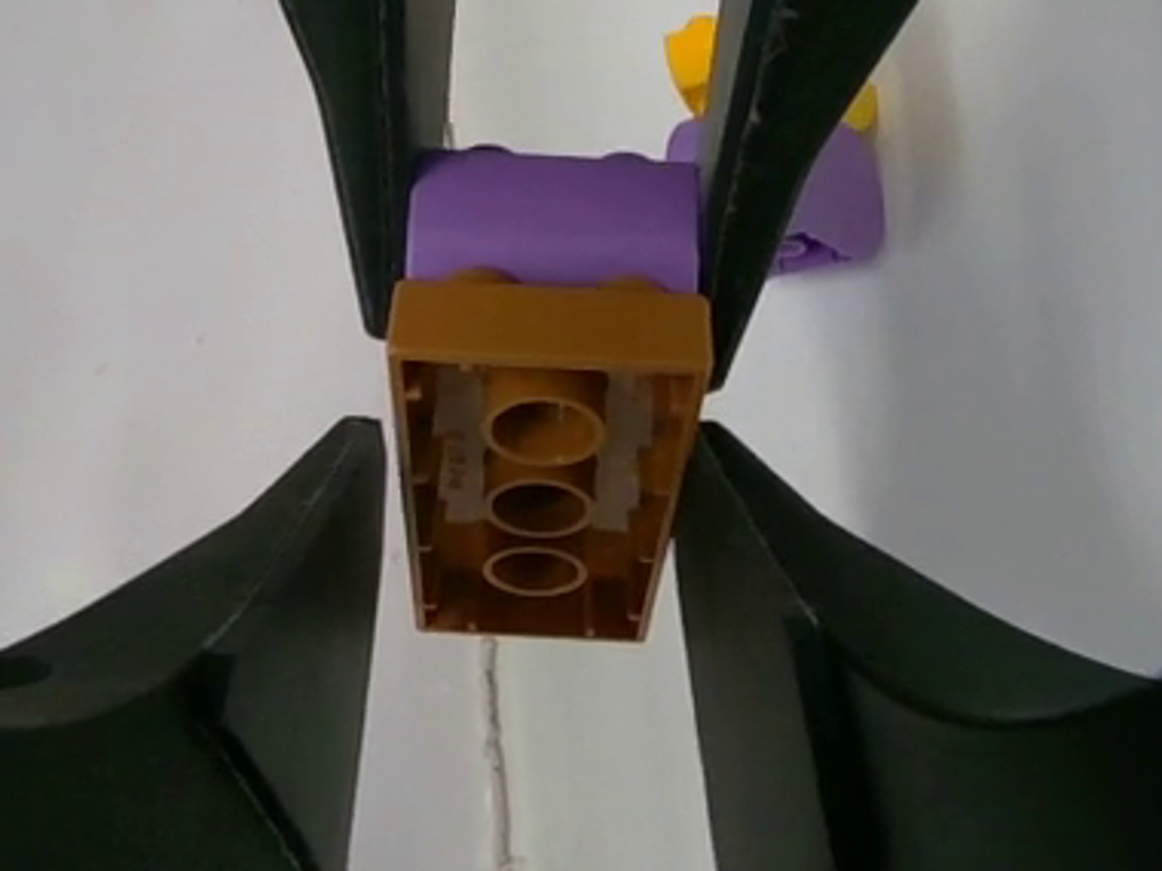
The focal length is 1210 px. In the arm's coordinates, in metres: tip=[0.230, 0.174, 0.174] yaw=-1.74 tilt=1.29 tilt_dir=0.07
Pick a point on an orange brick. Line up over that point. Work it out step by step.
Orange brick: at (536, 469)
Where the gripper would land: (522, 458)
Error right in the image ≈ 0.010 m
Error up in the image ≈ -0.004 m
Image right, in the arm's axes = (cos(yaw), sin(yaw)) = (cos(-1.74), sin(-1.74)) = (-0.168, -0.986)
Image up, in the arm's axes = (-sin(yaw), cos(yaw)) = (0.986, -0.168)
Move = error right * image right + error up * image up = 0.010 * (-0.168, -0.986) + (-0.004) * (0.986, -0.168) = (-0.006, -0.009) m
Target = tip + move = (0.230, 0.174) + (-0.006, -0.009) = (0.224, 0.165) m
Length of the move = sqrt((-0.006)^2 + (-0.009)^2) = 0.011 m
Lined up to begin with (within 0.02 m)? 0.011 < 0.02, so yes
